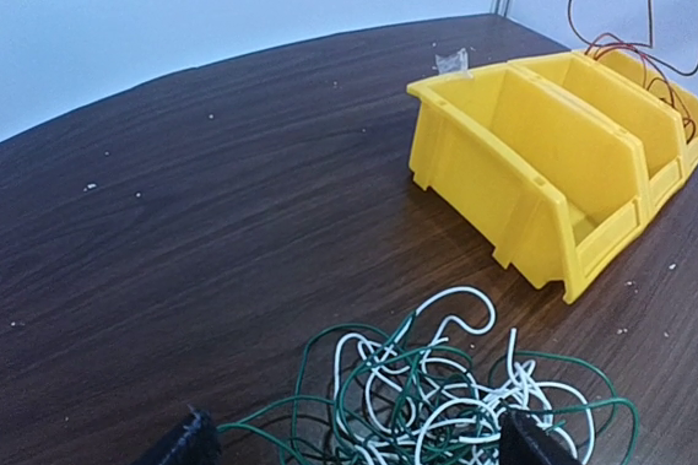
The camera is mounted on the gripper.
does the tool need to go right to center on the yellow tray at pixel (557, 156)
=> yes
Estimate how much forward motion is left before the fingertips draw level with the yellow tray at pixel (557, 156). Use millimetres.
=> 247 mm
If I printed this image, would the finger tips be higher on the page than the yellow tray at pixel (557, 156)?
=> no
